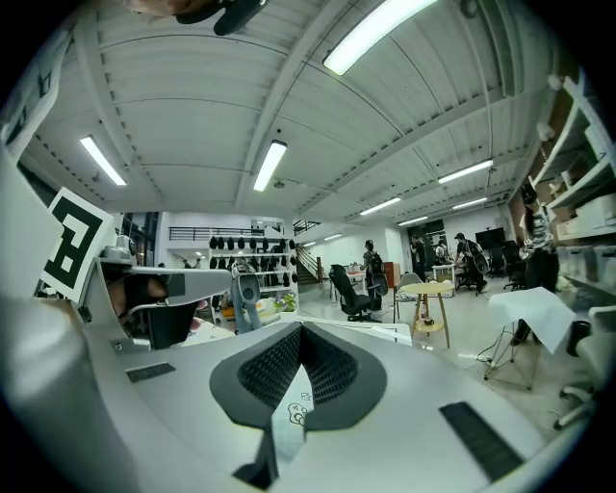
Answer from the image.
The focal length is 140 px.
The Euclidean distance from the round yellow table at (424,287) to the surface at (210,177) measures 372 cm.
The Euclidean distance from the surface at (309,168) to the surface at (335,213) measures 235 cm.
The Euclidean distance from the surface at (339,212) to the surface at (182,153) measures 429 cm.
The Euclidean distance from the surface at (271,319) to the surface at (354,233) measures 380 cm.
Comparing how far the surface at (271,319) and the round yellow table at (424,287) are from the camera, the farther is the surface at (271,319).
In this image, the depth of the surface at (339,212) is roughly 463 cm.
